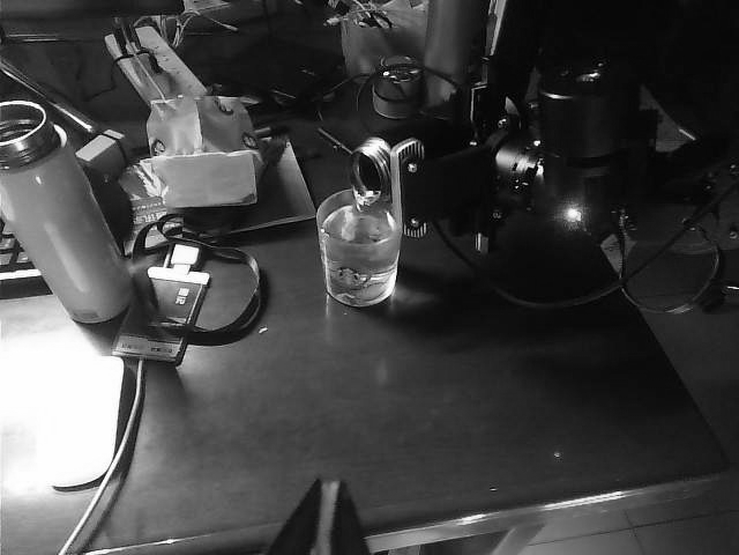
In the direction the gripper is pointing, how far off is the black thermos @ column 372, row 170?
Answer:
14.1 in
